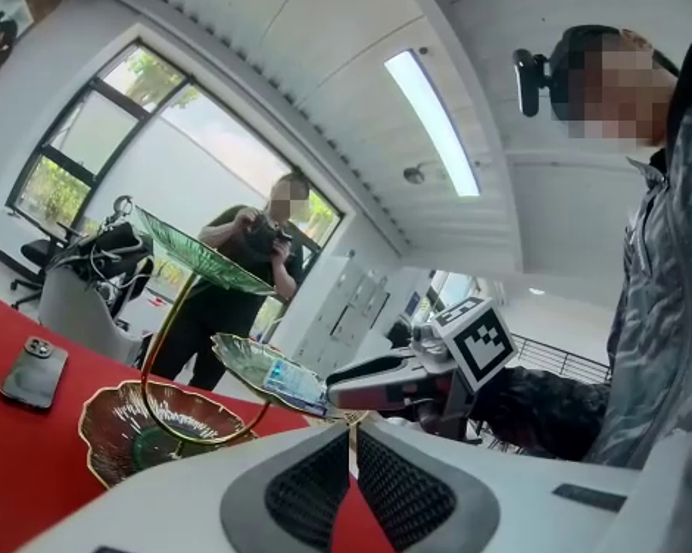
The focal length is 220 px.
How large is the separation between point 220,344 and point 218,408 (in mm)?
176

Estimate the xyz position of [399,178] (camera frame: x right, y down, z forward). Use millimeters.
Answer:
(617, -1161, 2517)

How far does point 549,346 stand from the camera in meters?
4.220

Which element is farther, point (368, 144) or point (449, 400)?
point (368, 144)

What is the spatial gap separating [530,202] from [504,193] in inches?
15.88

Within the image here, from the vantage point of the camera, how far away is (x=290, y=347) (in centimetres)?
242.1

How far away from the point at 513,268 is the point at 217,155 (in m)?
3.683

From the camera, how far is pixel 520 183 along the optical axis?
1.626 meters

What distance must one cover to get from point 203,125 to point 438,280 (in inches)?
186.69

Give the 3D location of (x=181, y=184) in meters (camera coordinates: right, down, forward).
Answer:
(-1.765, -1.046, 2.082)

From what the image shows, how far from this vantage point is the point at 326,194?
3054mm

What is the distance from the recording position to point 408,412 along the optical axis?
0.212 meters

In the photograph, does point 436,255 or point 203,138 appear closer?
point 203,138

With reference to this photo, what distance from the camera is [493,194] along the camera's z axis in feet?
6.355

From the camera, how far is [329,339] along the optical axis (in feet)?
8.488

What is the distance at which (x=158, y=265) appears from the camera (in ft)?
6.716

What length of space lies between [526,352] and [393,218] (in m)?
5.060

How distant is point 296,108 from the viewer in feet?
7.379

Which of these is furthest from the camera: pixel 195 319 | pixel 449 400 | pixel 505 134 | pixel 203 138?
pixel 203 138

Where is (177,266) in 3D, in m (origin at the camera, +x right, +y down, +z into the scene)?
(-1.866, -0.156, 2.171)

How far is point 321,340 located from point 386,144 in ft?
7.464

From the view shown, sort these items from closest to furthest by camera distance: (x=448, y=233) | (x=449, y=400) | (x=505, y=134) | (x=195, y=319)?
(x=449, y=400), (x=195, y=319), (x=505, y=134), (x=448, y=233)

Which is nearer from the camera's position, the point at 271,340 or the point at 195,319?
the point at 195,319
